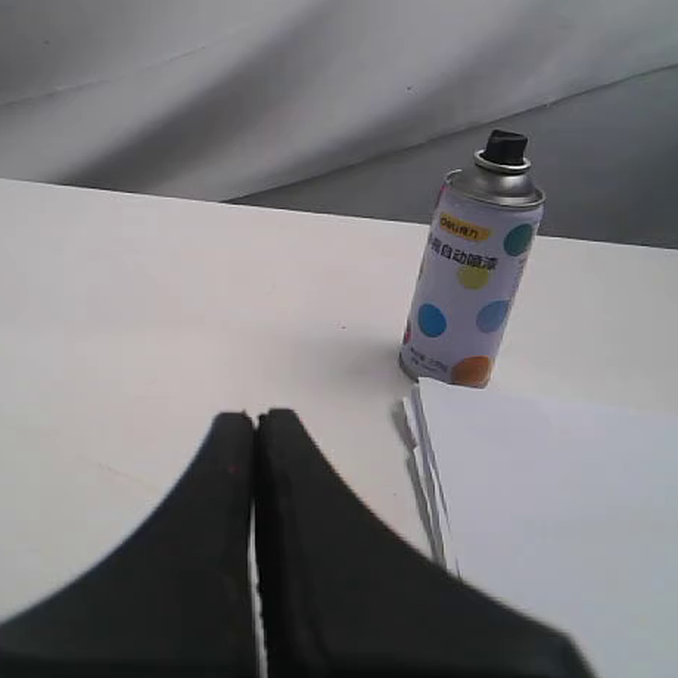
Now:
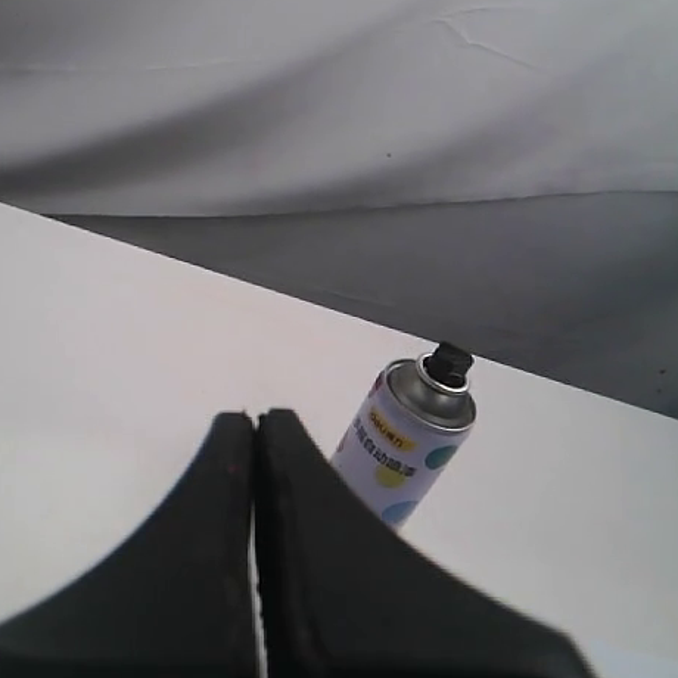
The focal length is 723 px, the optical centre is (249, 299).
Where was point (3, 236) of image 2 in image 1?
[65, 207]
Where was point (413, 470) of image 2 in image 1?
[494, 261]
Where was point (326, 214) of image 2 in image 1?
[362, 163]
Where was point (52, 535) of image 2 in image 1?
[164, 401]
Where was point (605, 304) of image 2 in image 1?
[663, 193]
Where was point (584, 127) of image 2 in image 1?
[593, 15]
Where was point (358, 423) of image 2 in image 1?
[431, 238]
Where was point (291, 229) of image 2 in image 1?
[332, 187]
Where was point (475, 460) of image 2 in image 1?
[563, 309]
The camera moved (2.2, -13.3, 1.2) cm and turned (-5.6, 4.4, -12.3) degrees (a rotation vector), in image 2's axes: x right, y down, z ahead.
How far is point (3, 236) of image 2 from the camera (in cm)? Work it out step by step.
In image 1: (65, 207)
Lens distortion: small
With the camera's turn undone = (65, 207) rotated by (5.6, -4.4, 12.3) degrees = (33, 87)
Shift in y = 87 - 236 = -149 px
Pixels from centre = 87 - 299 = -212 px
Depth = (focal length × move down - pixels from centre × move ahead) / shift = (723 × (-13.3) - (-212) × 1.2) / (-149) = (-9615.9 - (-254.4)) / (-149) = -9361.5 / (-149) = 62.8 cm
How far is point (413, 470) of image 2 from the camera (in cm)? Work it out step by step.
In image 1: (494, 261)
Lens distortion: small
With the camera's turn undone = (494, 261) rotated by (5.6, -4.4, 12.3) degrees = (445, 238)
Shift in y = 238 - 470 = -232 px
Pixels from centre = 238 - 299 = -61 px
Depth = (focal length × move down - pixels from centre × move ahead) / shift = (723 × (-13.3) - (-61) × 1.2) / (-232) = (-9615.9 - (-73.2)) / (-232) = -9542.7 / (-232) = 41.1 cm
